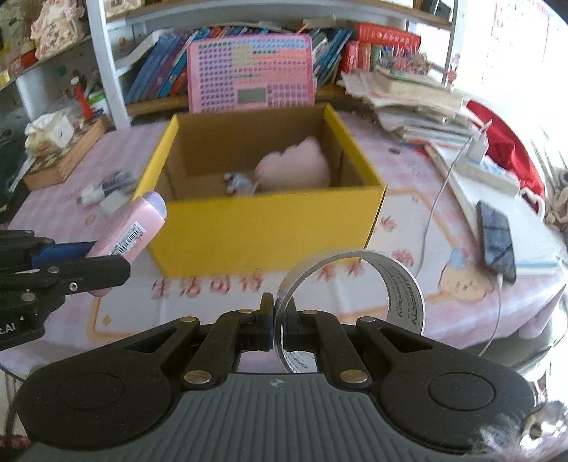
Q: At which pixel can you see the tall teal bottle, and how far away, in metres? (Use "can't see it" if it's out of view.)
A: can't see it
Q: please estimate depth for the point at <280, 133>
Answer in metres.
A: In camera coordinates, the point at <280, 133> has a depth of 0.399 m.
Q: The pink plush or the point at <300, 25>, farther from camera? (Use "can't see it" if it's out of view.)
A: Comparing the pink plush with the point at <300, 25>, the object at greater depth is the point at <300, 25>.
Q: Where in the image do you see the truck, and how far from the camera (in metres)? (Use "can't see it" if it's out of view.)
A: can't see it
